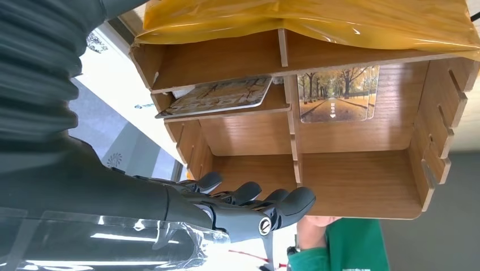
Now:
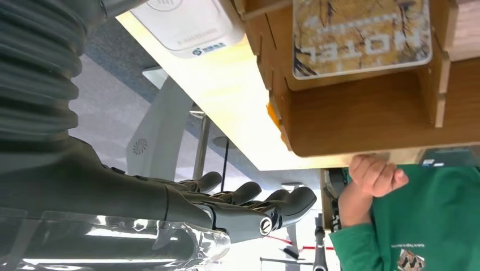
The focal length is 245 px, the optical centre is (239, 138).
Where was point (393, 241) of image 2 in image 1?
[344, 266]
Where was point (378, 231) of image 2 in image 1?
[332, 255]
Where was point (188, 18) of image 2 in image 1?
[127, 83]
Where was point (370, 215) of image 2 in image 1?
[325, 239]
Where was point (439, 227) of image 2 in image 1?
[384, 254]
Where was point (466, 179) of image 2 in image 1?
hidden
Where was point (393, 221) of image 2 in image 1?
[344, 246]
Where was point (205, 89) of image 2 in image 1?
[158, 127]
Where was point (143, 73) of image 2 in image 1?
hidden
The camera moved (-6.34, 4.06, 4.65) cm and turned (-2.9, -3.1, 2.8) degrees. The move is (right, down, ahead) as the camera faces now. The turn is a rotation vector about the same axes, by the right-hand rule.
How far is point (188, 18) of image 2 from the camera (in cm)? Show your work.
Same point in image 1: (127, 83)
Lens distortion: small
Without the rotation = (127, 83) rotated by (2.9, 3.1, -2.8) degrees = (139, 76)
Disparity in y = 76 - 18 = 58 px
Pixels from centre = 76 - 138 = -62 px
Depth = (focal length * move down - pixels from centre * move ahead) / disparity = (245 * 4.06 - (-62) * 4.65) / 58 = (994.7 - (-288.3)) / 58 = 1283 / 58 = 22.1 cm
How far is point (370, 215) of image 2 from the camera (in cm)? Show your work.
Same point in image 1: (325, 239)
Lens distortion: small
Without the rotation = (325, 239) rotated by (2.9, 3.1, -2.8) degrees = (343, 222)
Disparity in x = 343 - 370 = -27 px
Pixels from centre = 343 - 239 = 104 px
Depth = (focal length * move right - pixels from centre * move ahead) / disparity = (245 * (-6.34) - 104 * 4.65) / (-27) = (-1553.3 - 483.6) / (-27) = -2036.9 / (-27) = 75.4 cm
